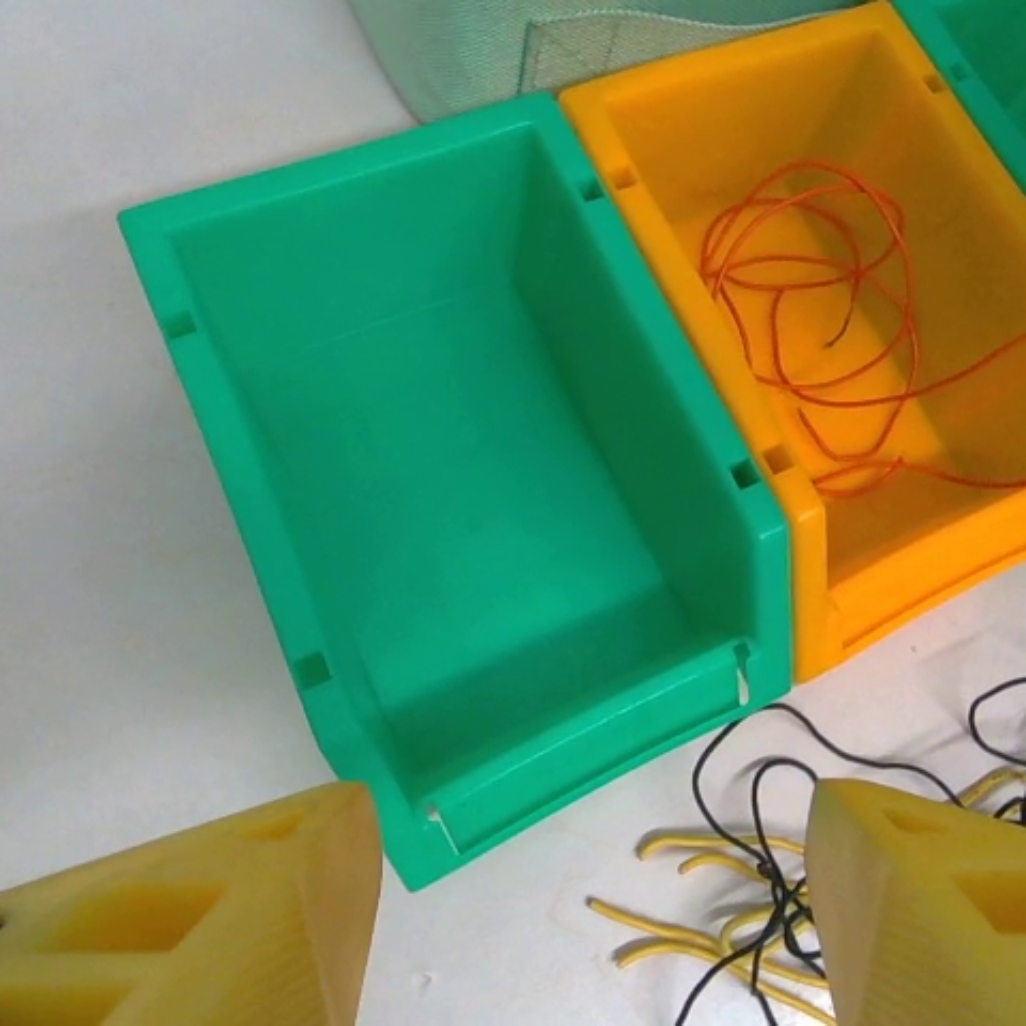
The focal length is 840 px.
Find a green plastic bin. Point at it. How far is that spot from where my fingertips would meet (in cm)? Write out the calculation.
Where the fingertips would meet: pixel (592, 824), depth: about 9.4 cm
Green plastic bin: pixel (514, 524), depth: about 27.5 cm
Ahead = object depth - fingertip depth = 27.5 - 9.4 = 18.1 cm
Right of the fingertips: about -2.3 cm
Down from the fingertips: about -3.1 cm
Distance = sqrt(ahead^2 + right^2 + down^2) = sqrt(18.1^2 + (-2.3)^2 + (-3.1)^2) = 18.5 cm
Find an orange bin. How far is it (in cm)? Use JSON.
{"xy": [685, 133], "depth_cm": 26.6}
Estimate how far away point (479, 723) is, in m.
0.255
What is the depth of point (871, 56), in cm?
26.8
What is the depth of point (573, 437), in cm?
28.6
